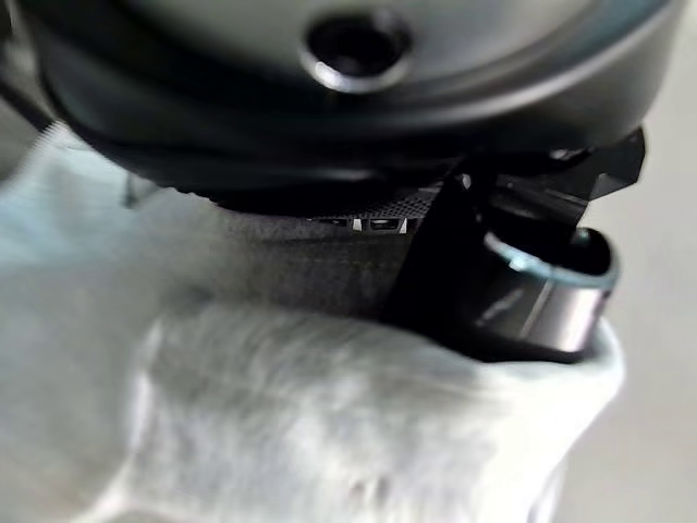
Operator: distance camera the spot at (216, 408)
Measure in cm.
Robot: 7.5 centimeters
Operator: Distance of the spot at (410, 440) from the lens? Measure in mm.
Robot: 66 millimeters
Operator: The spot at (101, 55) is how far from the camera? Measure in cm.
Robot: 7.7 centimeters
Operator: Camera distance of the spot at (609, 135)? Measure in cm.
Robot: 6.2 centimeters
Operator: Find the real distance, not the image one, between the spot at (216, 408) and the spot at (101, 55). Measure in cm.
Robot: 8.7 centimeters
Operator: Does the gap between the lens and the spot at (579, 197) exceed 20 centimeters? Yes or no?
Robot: no
